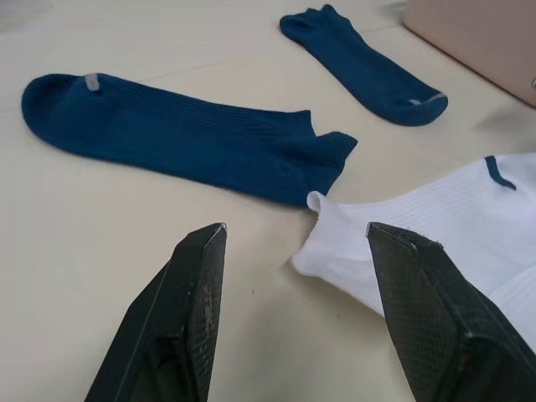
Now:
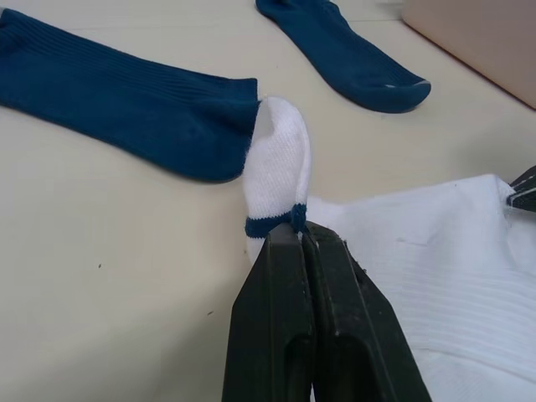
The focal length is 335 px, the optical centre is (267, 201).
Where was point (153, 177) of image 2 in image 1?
[262, 213]
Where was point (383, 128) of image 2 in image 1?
[416, 141]
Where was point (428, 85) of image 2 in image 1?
[445, 98]
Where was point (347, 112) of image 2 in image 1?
[385, 130]
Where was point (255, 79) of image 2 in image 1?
[308, 111]
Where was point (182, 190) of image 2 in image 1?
[286, 221]
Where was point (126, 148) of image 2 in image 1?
[234, 191]
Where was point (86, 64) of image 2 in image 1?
[174, 115]
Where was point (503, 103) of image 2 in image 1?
[504, 101]
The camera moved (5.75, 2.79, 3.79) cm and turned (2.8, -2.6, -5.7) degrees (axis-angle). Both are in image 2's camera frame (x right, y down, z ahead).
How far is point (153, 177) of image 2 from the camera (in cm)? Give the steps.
Match in image 1: (262, 213)
Lens distortion: small
With the camera's turn undone = (262, 213) rotated by (-2.8, 2.6, 5.7) degrees = (275, 230)
Parallax in x = 275 − 153 = 122 px
Pixels from centre = 275 − 267 = 8 px
Depth = (focal length × move right − pixels from centre × move ahead) / parallax = (335 × 5.75 − 8 × 3.79) / 122 = (1926.25 − 30.32) / 122 = 1895.93 / 122 = 15.5 cm
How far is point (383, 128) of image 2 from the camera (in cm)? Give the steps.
Match in image 1: (416, 141)
Lens distortion: small
With the camera's turn undone = (416, 141) rotated by (-2.8, 2.6, 5.7) degrees = (438, 173)
Parallax in x = 438 − 383 = 55 px
Pixels from centre = 438 − 267 = 171 px
Depth = (focal length × move right − pixels from centre × move ahead) / parallax = (335 × 5.75 − 171 × 3.79) / 55 = (1926.25 − 648.09) / 55 = 1278.16 / 55 = 23.2 cm
